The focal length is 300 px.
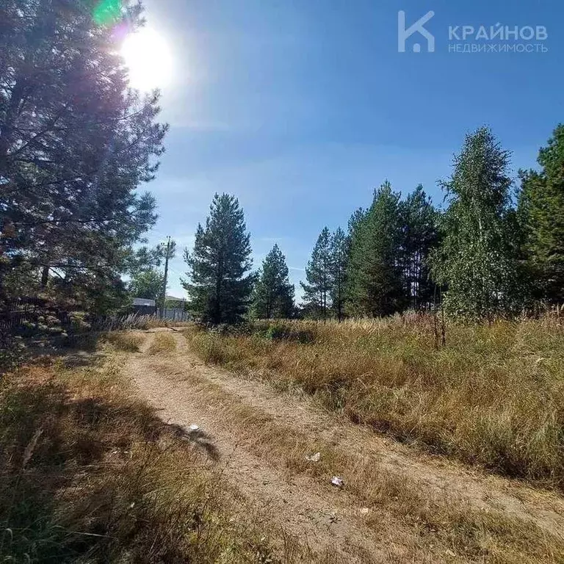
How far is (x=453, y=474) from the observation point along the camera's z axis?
11.2ft

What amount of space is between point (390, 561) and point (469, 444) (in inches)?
82.5

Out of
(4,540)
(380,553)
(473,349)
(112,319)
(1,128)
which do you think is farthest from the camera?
(112,319)

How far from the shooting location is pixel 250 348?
9.23 metres

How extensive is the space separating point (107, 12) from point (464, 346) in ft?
30.7

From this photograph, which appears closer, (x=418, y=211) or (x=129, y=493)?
(x=129, y=493)

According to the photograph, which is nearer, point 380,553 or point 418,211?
point 380,553

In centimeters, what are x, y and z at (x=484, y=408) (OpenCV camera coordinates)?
(276, 173, 412)

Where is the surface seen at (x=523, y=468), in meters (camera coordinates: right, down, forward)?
(2.67, 2.06, 3.34)

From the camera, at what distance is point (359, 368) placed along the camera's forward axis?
6164 mm

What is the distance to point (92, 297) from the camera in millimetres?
6094

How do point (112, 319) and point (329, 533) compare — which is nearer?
point (329, 533)

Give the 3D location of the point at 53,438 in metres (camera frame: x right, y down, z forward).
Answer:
(-2.49, 1.70, 3.29)

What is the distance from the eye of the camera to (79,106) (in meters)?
5.07

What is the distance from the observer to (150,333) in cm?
1861

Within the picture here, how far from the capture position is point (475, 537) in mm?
2414

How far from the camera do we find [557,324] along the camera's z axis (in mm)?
6312

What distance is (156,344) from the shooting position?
1295 centimetres

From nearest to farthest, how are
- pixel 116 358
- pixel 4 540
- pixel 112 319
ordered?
pixel 4 540, pixel 116 358, pixel 112 319

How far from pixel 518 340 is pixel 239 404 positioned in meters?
5.73

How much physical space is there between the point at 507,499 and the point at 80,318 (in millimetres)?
6333

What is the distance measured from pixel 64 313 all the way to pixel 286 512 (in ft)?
18.3

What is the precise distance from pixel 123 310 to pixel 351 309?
23.3m
